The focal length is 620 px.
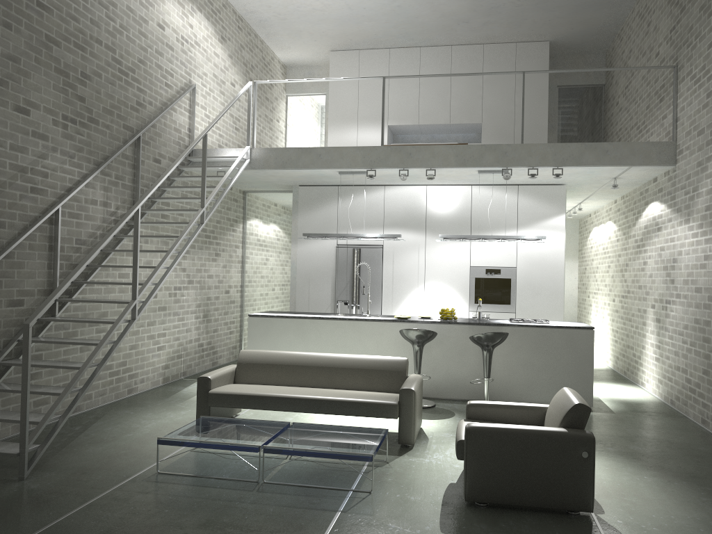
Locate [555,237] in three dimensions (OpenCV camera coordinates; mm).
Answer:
(3033, -448, 9354)

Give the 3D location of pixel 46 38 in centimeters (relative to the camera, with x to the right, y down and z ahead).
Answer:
(-296, -218, 589)

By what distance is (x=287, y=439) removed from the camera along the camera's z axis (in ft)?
15.6

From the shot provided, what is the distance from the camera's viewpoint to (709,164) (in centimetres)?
657

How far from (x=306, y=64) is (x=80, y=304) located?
8.33 metres

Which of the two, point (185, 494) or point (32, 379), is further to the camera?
point (32, 379)

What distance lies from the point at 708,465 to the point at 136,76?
725cm

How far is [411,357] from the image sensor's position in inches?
309

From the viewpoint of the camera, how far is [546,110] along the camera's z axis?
1147cm

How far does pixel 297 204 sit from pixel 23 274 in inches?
199

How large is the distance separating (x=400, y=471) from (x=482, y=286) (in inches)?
203

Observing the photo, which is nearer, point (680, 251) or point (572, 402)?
point (572, 402)

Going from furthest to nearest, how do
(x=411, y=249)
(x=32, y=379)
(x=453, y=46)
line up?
(x=453, y=46), (x=411, y=249), (x=32, y=379)

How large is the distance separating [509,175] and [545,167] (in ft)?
1.60

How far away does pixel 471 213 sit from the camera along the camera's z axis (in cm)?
960

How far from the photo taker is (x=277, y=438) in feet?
15.6

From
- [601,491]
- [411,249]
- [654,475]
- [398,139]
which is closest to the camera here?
[601,491]

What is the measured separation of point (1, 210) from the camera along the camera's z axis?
5382 mm

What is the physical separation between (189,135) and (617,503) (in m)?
7.16

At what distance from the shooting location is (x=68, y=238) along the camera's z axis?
20.6 ft

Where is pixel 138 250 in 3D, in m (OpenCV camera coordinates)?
(-2.07, -0.16, 5.86)

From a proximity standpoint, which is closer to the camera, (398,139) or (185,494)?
(185,494)

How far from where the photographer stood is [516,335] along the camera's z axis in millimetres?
7600
